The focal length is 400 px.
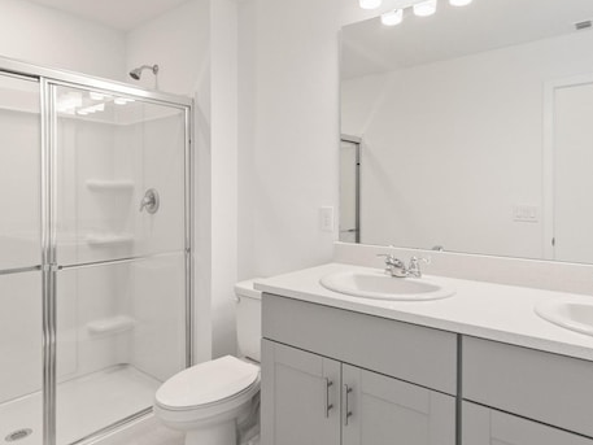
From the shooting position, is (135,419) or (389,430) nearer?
(389,430)

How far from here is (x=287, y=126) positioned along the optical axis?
87.4 inches

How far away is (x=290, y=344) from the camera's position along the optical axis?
149 cm

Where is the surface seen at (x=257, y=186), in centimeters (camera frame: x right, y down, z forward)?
(-22, -22, 239)

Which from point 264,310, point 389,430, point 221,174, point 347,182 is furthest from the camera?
point 221,174

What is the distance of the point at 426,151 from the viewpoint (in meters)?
1.75

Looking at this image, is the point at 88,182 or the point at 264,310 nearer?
the point at 264,310

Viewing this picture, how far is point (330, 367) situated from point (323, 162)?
106 centimetres

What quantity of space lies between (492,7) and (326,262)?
1.36 metres

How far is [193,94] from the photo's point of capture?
2.44 meters

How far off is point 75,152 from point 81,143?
6 cm

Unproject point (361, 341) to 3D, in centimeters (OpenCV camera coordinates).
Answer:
(21, 38, 130)

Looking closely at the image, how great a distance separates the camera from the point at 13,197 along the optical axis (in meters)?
2.05

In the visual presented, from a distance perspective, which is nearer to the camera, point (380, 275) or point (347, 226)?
point (380, 275)

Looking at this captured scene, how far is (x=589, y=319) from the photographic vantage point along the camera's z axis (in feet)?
3.90

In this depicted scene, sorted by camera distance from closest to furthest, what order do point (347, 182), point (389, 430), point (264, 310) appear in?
1. point (389, 430)
2. point (264, 310)
3. point (347, 182)

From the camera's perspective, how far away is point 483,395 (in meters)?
1.06

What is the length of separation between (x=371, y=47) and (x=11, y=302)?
7.46 feet

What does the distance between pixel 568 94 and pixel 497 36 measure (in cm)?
37

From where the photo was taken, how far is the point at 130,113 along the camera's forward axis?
2.35m

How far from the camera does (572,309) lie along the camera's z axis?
121cm

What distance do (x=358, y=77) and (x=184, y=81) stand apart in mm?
1149

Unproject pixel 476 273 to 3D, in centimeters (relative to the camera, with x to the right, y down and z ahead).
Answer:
(73, 20, 158)
